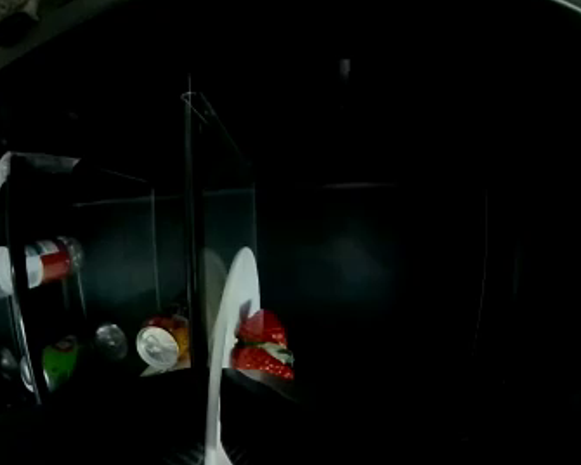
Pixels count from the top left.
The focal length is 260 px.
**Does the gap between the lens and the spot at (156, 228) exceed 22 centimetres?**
Yes

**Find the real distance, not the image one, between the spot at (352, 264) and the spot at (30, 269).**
Straight line: 43.0 centimetres.

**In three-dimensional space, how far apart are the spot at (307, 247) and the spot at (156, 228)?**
I'd say 21.3 centimetres.

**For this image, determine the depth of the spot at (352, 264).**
I'd say 35.6 centimetres.

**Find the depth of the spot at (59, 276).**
Looks like 26.9 centimetres.

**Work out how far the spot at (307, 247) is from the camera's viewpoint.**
35.3 centimetres, roughly.

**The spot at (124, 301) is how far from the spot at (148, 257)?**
Around 8.6 centimetres.

